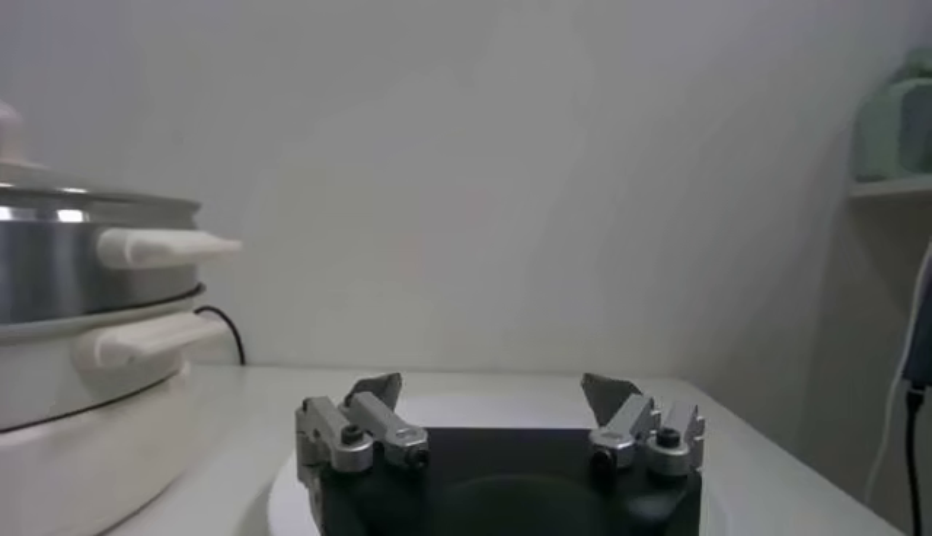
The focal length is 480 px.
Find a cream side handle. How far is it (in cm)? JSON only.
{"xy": [131, 248], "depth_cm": 28.3}
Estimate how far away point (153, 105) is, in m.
0.654
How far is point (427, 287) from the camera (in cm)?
68.1
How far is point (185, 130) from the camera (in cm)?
65.8
